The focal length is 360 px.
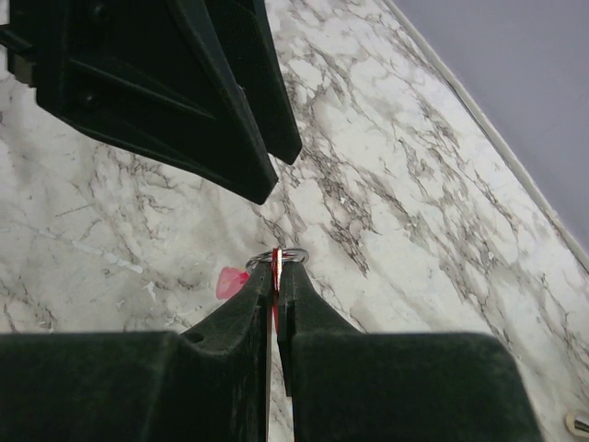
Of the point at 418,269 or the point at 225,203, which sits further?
the point at 418,269

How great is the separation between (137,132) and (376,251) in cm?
30.9

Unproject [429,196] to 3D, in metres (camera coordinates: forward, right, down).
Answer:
(0.463, 0.170, -0.033)

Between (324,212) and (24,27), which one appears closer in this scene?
(24,27)

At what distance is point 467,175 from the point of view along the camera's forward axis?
0.51 metres

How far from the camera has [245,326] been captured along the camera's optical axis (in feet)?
0.27

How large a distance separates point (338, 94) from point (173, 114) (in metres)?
0.41

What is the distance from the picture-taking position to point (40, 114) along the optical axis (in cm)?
34.7

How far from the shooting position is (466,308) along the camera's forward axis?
1.318ft

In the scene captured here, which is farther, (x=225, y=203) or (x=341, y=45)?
(x=341, y=45)

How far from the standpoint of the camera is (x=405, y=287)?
0.39 meters

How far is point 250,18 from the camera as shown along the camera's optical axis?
15.0 centimetres

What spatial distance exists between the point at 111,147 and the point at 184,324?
18.9cm

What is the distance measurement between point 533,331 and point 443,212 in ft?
0.56

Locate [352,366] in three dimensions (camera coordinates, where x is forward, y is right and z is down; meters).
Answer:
(0.032, 0.005, 0.013)

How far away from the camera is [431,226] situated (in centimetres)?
44.1

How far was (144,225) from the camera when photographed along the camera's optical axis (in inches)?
13.02

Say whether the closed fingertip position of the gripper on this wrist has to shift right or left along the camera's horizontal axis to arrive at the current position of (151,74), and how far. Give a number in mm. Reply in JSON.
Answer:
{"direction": "left", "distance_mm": 43}

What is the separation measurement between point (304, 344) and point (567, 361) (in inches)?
20.16

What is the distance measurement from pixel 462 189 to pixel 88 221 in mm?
446

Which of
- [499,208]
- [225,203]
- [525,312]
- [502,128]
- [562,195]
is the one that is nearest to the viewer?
[225,203]

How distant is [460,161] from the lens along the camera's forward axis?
0.52m

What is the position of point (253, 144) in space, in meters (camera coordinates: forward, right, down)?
(0.131, -0.015, -0.028)

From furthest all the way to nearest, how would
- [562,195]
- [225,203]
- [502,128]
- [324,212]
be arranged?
[502,128]
[562,195]
[324,212]
[225,203]

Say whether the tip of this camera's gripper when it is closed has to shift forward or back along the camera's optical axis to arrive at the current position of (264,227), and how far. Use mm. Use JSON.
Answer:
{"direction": "forward", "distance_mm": 219}

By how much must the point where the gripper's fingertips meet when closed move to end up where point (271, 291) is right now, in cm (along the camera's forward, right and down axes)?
(-3.6, -0.1, 0.3)

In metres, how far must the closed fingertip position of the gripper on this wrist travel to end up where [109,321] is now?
0.21
